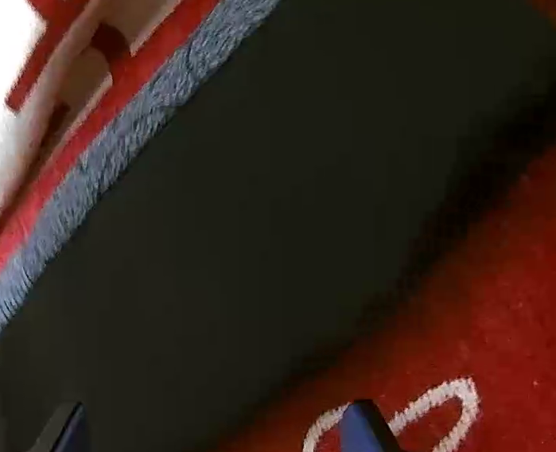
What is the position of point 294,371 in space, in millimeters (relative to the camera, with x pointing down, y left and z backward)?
(46, -6, -151)

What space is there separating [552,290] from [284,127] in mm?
104

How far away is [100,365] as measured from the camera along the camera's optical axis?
194 millimetres

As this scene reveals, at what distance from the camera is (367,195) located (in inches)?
5.90

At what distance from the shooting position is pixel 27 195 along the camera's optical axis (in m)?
0.301

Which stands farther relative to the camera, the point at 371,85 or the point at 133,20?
the point at 133,20

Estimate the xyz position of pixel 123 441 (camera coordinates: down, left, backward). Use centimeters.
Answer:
(8.7, 6.2, -17.7)

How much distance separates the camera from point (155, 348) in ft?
0.588

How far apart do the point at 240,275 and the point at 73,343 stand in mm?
98

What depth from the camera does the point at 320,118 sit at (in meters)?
0.164

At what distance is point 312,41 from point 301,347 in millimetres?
110

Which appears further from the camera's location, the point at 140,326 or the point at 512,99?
the point at 140,326

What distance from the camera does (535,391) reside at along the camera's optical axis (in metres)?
0.116

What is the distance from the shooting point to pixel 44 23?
244 millimetres

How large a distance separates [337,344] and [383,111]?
7.5 cm

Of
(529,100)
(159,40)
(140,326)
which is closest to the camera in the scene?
(529,100)

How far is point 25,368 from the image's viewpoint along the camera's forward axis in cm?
22.7

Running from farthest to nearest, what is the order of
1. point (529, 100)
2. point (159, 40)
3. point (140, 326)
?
point (159, 40) → point (140, 326) → point (529, 100)

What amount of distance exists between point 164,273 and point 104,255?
4.0cm

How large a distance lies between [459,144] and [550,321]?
5.7 cm

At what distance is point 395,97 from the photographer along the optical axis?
151 millimetres

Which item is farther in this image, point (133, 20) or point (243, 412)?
point (133, 20)

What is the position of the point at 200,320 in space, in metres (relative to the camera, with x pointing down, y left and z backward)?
(0.034, 0.028, -0.172)
